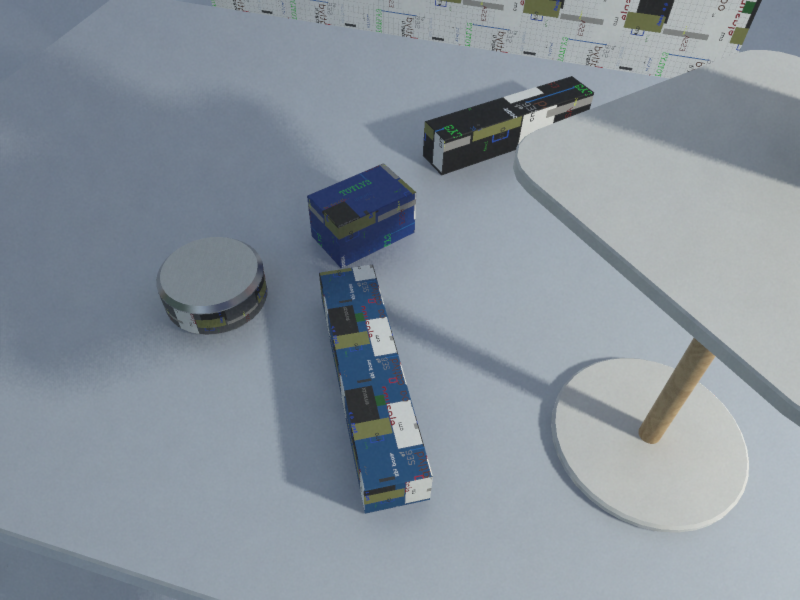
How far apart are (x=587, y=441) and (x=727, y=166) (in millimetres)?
225

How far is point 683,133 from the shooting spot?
31.5cm

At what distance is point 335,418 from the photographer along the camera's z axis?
471mm

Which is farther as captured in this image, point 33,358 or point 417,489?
point 33,358

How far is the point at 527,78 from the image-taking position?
78.5 cm

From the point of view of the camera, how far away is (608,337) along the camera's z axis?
525 mm

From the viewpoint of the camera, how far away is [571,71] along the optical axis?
0.798 m

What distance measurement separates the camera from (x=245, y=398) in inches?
18.91

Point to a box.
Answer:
(500, 124)

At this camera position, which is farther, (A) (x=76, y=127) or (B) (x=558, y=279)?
(A) (x=76, y=127)

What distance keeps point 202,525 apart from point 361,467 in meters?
0.112

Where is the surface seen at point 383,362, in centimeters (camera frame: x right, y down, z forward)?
(-1.2, 4.5, 46.0)

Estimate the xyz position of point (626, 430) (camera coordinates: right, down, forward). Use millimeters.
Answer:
(162, 94, 460)

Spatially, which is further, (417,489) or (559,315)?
(559,315)

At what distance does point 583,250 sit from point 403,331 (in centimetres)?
19.3

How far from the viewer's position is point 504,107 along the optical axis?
665 millimetres

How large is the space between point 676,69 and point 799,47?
64.90 inches

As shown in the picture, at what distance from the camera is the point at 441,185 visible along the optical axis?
25.51 inches
